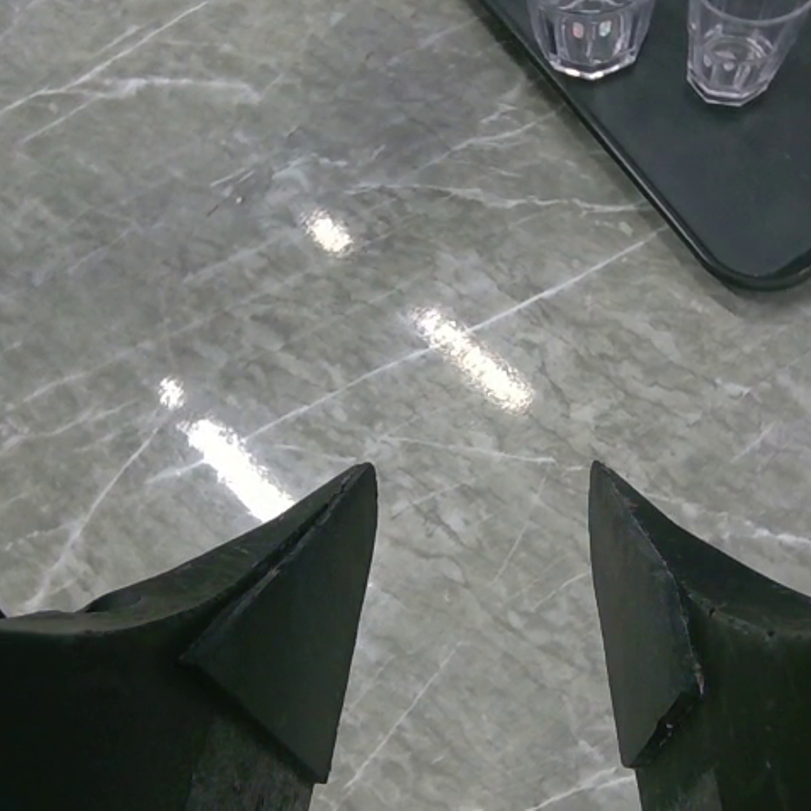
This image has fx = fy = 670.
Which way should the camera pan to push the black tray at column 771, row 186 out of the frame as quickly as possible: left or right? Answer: left
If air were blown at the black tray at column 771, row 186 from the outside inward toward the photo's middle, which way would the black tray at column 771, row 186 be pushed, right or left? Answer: left
